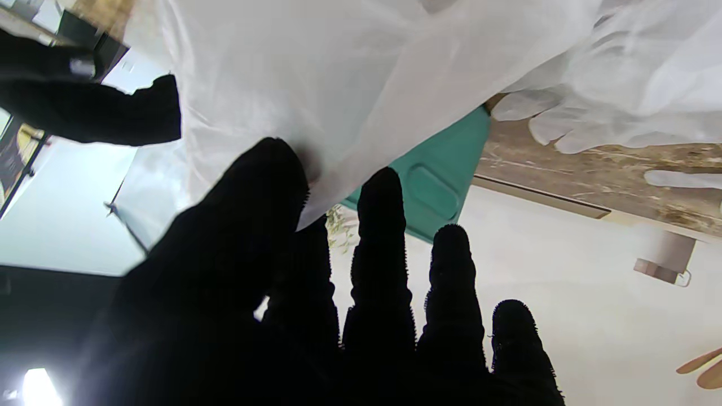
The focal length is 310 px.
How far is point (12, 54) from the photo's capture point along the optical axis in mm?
195

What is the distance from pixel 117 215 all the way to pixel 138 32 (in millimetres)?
2316

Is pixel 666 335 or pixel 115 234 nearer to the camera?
pixel 666 335

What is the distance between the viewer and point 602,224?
1.581 feet

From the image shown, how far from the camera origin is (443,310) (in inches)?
4.48

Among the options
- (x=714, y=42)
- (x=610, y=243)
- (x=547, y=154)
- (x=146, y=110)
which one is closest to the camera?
(x=714, y=42)

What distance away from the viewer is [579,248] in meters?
0.49

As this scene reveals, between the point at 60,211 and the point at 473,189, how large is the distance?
295.8 cm

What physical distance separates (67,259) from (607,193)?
3197 mm

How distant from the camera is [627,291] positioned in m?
0.44

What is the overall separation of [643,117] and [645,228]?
32.6 centimetres

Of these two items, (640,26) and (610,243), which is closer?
(640,26)

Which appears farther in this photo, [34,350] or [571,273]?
[34,350]

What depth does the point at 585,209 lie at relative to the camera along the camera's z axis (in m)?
0.47

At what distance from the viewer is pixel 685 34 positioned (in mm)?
119

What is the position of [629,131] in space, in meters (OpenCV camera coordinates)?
(0.213, -0.062, 0.246)

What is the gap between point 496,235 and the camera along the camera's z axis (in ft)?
1.84

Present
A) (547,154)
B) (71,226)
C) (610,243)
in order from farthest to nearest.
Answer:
(71,226) > (610,243) > (547,154)

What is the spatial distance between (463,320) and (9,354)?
12.148 ft

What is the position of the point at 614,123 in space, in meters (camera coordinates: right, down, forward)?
(0.198, -0.067, 0.242)

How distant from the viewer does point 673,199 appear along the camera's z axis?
0.32 metres

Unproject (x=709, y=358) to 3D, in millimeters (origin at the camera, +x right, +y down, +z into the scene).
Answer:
(425, 187, 369)

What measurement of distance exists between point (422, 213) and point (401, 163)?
0.05 meters
